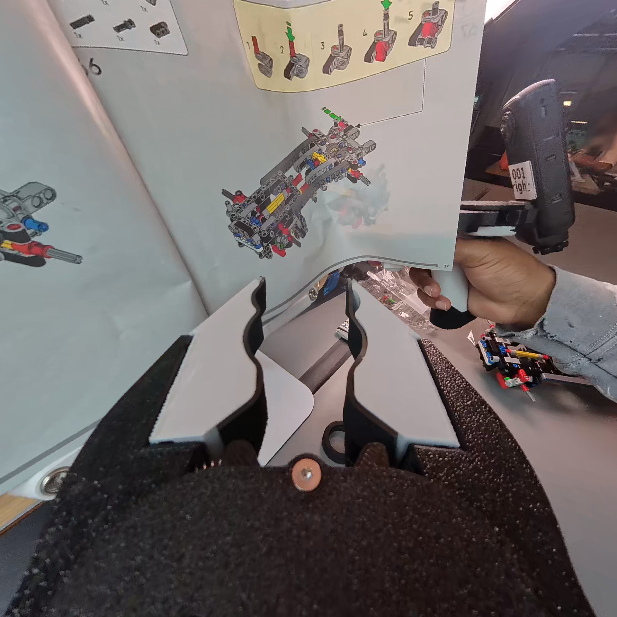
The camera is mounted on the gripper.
[INFO] depth margin the spot at pixel (274,315) over the spot at pixel (182,613) (cm): 16.5
[INFO] distance from camera to the spot at pixel (518,32) (cm): 35.3
[INFO] farther from lens, the spot at pixel (580,44) or the spot at pixel (89,316): spot at pixel (580,44)
[INFO] farthest of the spot at pixel (25,308) and the spot at pixel (89,444): spot at pixel (25,308)
[INFO] the spot at pixel (25,308) ↔ the spot at pixel (182,613) distance (cm): 12.0
[INFO] the spot at pixel (89,444) to the spot at pixel (580,44) dist (cm): 694.6
